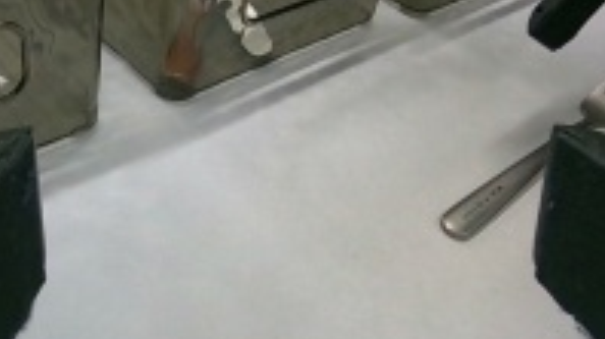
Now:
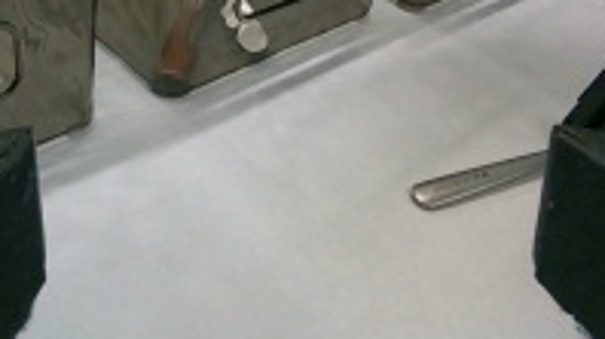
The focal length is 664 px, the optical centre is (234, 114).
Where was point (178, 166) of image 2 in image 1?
[183, 169]
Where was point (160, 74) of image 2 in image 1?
[165, 77]
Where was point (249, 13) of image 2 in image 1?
[254, 17]
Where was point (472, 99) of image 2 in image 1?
[475, 105]
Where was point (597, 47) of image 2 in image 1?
[598, 54]
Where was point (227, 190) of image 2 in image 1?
[231, 194]
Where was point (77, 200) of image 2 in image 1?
[82, 201]
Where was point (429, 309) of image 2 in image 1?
[432, 315]
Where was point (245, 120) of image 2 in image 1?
[250, 124]
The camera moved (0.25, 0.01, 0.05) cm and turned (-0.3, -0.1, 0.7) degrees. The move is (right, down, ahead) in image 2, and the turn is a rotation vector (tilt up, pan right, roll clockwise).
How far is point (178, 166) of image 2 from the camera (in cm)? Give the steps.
Same point in image 1: (183, 169)
Lens distortion: small
Without the rotation = (183, 169) rotated by (0.3, 0.1, -0.7) degrees = (185, 166)
Shift in x = 185 - 178 = 7 px, too small to triangulate
Depth ~ 26.3 cm
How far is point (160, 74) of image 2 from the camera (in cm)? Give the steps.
Same point in image 1: (165, 77)
Lens distortion: small
Without the rotation = (165, 77) rotated by (0.3, 0.1, -0.7) degrees = (166, 74)
Shift in x = 166 - 160 = 6 px, too small to triangulate
Depth ~ 28.7 cm
